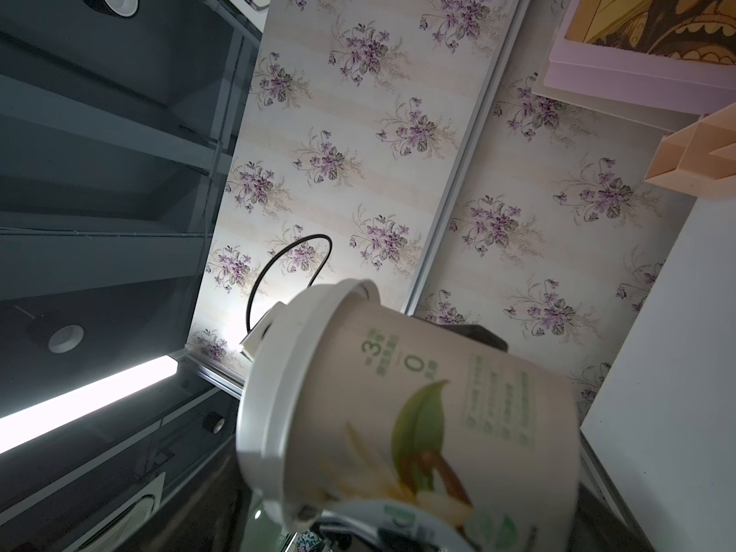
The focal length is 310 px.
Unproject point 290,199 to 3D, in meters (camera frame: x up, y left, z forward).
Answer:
(0.174, 0.189, 0.764)

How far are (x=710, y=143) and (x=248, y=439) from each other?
1.977ft

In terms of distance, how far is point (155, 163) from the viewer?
2.300m

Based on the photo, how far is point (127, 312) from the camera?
2.411m

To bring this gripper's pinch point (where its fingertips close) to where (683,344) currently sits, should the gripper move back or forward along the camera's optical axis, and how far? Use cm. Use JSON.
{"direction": "forward", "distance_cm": 31.1}

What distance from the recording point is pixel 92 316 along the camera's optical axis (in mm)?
2194

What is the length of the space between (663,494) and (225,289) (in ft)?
3.015

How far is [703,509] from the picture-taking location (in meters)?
0.308

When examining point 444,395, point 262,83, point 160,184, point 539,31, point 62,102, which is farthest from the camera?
point 160,184

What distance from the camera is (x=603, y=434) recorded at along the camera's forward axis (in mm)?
499

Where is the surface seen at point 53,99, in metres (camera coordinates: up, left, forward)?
(0.811, 1.547, 1.570)

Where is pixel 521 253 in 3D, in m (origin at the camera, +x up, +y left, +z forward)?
(0.043, -0.316, 0.626)

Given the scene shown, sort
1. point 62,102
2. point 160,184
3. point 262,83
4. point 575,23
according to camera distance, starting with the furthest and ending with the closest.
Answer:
point 160,184
point 62,102
point 262,83
point 575,23

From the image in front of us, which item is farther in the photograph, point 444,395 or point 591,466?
point 591,466

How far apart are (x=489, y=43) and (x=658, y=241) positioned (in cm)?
46.5

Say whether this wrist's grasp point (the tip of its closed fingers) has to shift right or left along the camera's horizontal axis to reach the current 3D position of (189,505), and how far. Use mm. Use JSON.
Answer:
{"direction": "left", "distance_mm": 42}

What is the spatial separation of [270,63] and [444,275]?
0.622 meters

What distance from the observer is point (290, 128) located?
2.436ft

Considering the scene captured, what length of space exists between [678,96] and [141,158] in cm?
275.1

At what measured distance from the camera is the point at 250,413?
75 mm

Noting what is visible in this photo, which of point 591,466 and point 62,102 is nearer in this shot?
point 591,466

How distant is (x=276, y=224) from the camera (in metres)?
0.786

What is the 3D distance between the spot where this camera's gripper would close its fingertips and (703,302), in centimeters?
54.1

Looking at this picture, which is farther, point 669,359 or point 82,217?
point 82,217

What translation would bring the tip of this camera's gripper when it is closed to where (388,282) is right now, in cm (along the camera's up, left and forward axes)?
(3.7, -4.5, 61.0)

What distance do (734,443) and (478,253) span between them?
429 mm

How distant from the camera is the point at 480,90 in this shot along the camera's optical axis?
0.584m
